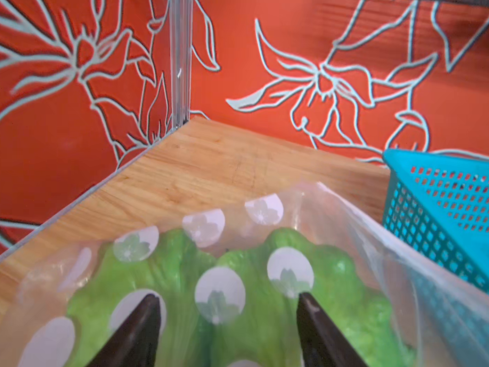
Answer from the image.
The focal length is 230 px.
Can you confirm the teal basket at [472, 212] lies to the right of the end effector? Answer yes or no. Yes
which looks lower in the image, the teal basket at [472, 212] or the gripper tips The gripper tips
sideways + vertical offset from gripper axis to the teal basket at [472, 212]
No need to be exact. Right 34 cm / down 10 cm
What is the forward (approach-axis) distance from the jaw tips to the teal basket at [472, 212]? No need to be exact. Approximately 20 cm
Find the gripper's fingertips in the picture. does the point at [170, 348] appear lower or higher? Lower
